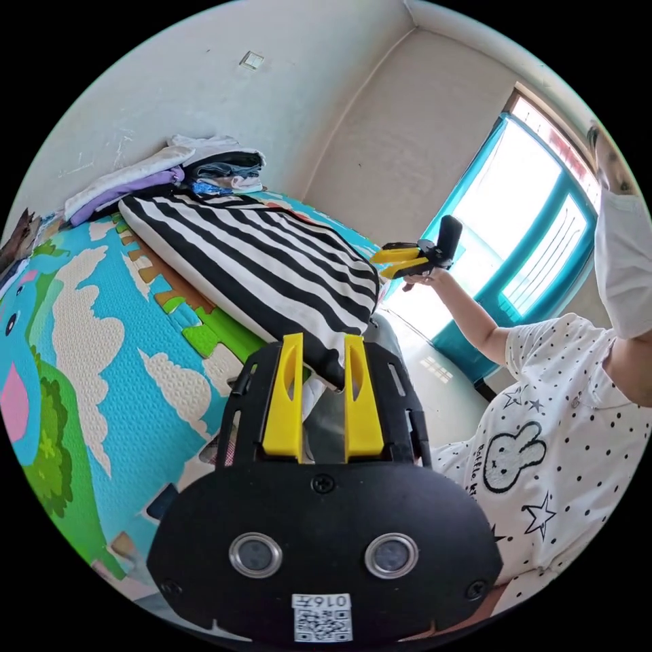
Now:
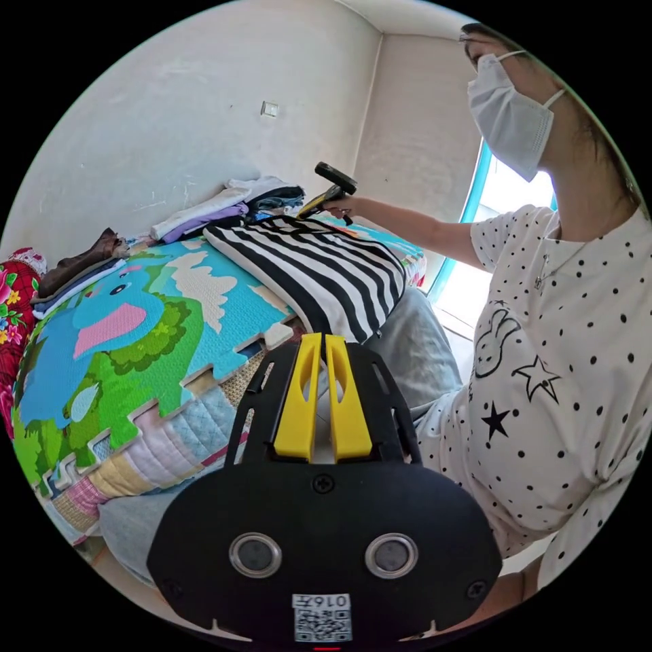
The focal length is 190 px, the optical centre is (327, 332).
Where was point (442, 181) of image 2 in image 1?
[421, 181]
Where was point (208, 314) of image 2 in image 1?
[88, 425]
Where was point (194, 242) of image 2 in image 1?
[102, 226]
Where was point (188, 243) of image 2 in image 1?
[95, 227]
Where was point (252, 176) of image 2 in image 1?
[205, 134]
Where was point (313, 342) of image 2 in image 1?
moved
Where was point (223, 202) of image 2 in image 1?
[154, 165]
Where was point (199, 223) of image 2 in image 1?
[116, 196]
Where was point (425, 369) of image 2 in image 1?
hidden
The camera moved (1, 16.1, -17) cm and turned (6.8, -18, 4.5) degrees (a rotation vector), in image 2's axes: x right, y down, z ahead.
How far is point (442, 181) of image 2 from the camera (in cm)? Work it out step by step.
Same point in image 1: (421, 181)
Lens distortion: too large to triangulate
Depth by eye: about 130.3 cm
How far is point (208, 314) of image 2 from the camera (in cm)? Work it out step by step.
Same point in image 1: (88, 425)
Lens distortion: too large to triangulate
Depth by eye: about 30.7 cm
